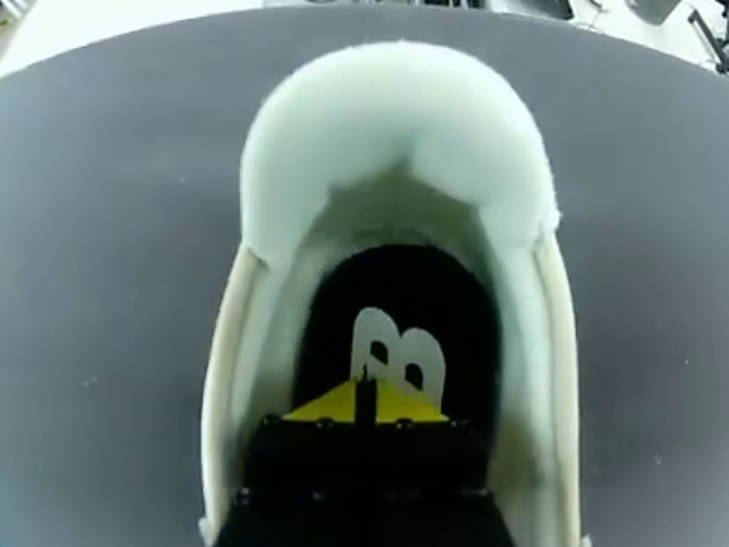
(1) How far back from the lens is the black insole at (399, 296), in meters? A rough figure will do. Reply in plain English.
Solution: The distance from the camera to the black insole at (399, 296) is 0.11 meters.
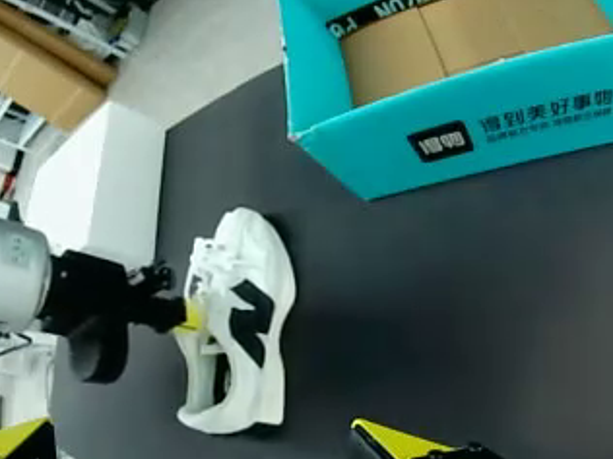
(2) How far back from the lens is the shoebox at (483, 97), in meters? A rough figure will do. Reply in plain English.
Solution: The distance from the camera to the shoebox at (483, 97) is 0.31 meters.
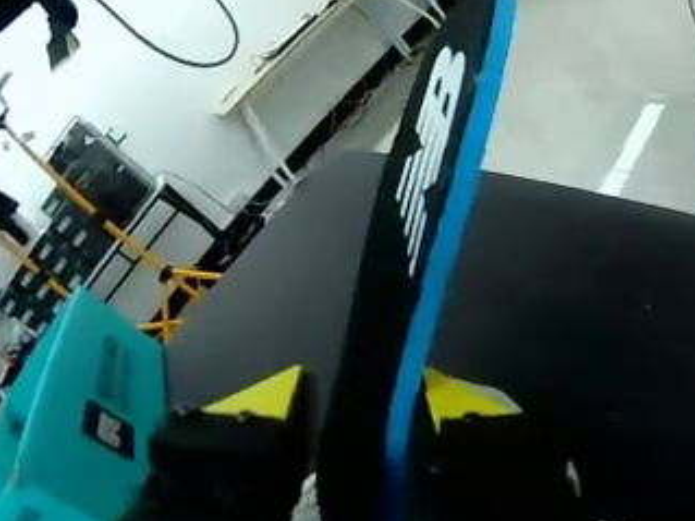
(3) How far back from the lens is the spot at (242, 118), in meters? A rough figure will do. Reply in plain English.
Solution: The distance from the camera to the spot at (242, 118) is 2.90 meters.
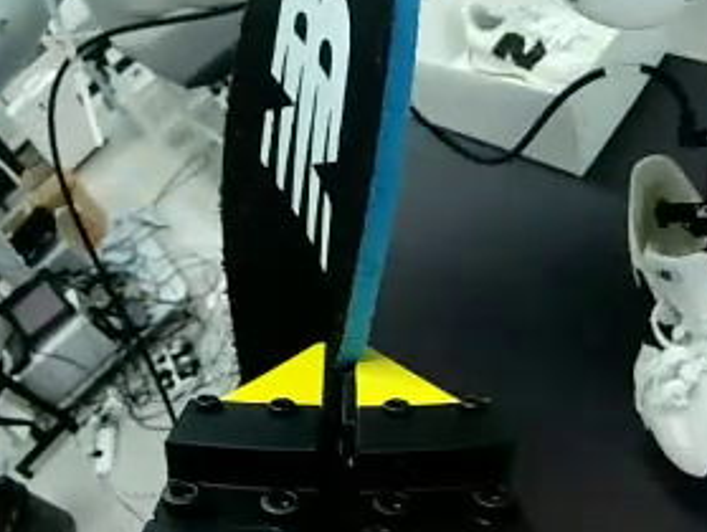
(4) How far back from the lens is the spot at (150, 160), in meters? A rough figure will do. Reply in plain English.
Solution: The distance from the camera to the spot at (150, 160) is 3.04 meters.
